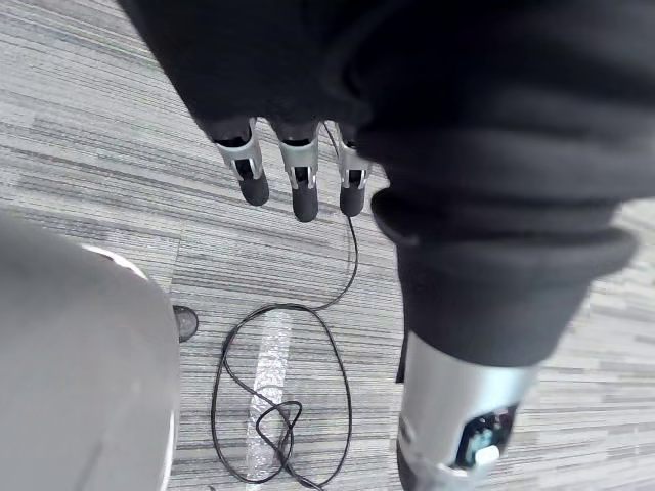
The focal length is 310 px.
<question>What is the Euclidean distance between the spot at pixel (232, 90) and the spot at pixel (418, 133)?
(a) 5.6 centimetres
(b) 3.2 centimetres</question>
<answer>a</answer>
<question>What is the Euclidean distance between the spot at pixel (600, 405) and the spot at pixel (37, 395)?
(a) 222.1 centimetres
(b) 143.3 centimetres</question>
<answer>b</answer>
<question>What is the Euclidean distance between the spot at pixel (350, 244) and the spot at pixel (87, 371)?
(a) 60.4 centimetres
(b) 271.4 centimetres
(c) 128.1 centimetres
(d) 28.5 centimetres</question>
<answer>a</answer>
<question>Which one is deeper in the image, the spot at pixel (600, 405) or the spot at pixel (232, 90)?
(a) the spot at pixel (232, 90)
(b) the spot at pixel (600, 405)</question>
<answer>b</answer>
